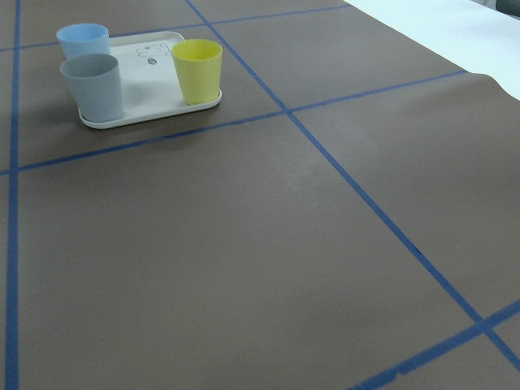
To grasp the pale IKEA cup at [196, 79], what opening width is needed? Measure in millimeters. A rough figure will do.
68

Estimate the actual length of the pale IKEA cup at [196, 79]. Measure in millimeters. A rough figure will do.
99

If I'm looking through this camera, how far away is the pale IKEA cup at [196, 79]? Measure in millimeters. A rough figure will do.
560

